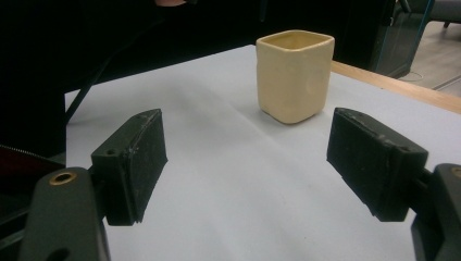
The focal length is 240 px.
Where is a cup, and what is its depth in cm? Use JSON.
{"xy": [294, 73], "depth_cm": 29.2}
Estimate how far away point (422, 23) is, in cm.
171.1
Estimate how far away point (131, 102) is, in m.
0.456
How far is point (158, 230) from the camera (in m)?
0.223
